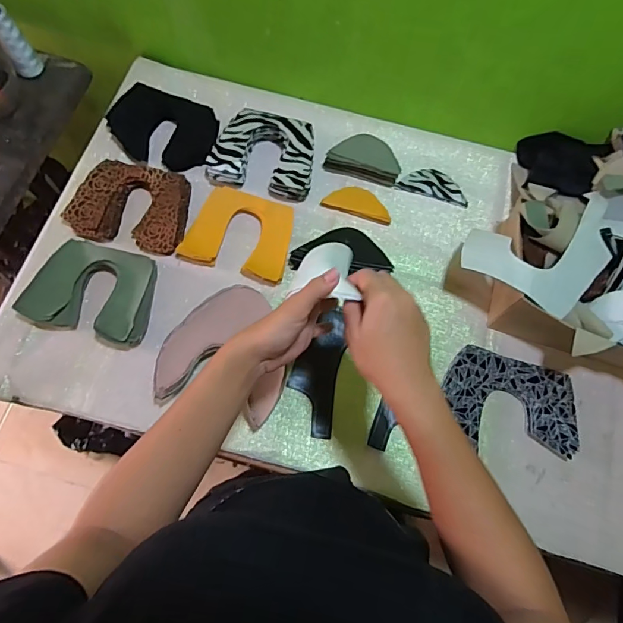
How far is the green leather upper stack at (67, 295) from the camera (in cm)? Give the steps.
Edge pixels: (17, 299), (147, 329)
True span ~ 18.6 cm
Apparent span = sqrt((147 - 17)**2 + (329 - 299)**2) = 133 px
Focal length ~ 440 px
Depth = focal length * true span / apparent span = 440 * 18.6 / 133 = 61.5 cm
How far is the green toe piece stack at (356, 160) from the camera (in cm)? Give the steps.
Edge pixels: (327, 152), (400, 171)
True span ~ 12.2 cm
Apparent span = sqrt((400 - 327)**2 + (171 - 152)**2) = 75 px
Depth = focal length * true span / apparent span = 440 * 12.2 / 75 = 71.6 cm
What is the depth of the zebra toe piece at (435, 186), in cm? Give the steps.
Edge pixels: (396, 182), (468, 203)
True span ~ 12.2 cm
Apparent span = sqrt((468 - 396)**2 + (203 - 182)**2) = 75 px
Depth = focal length * true span / apparent span = 440 * 12.2 / 75 = 71.6 cm
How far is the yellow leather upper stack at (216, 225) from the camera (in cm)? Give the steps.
Edge pixels: (178, 246), (283, 275)
True span ~ 16.4 cm
Apparent span = sqrt((283 - 178)**2 + (275 - 246)**2) = 109 px
Depth = focal length * true span / apparent span = 440 * 16.4 / 109 = 66.2 cm
